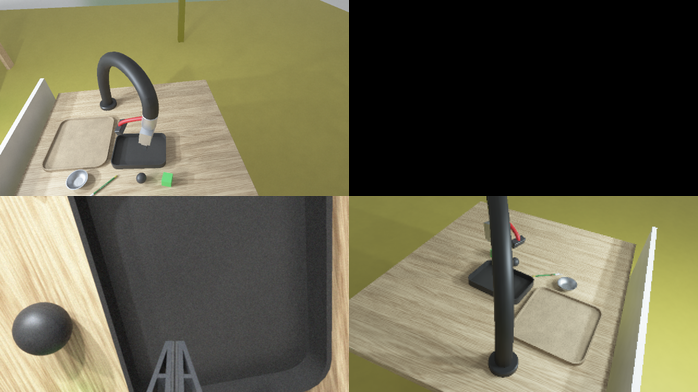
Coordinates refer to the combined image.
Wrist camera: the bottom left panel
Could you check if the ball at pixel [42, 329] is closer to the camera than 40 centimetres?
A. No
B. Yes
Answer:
B. Yes
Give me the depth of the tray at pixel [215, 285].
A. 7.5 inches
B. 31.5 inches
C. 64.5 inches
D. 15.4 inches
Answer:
A. 7.5 inches
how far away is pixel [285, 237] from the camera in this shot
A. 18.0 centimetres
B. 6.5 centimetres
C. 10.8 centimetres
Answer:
A. 18.0 centimetres
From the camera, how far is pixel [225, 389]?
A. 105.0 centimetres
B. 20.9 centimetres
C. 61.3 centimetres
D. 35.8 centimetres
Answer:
B. 20.9 centimetres
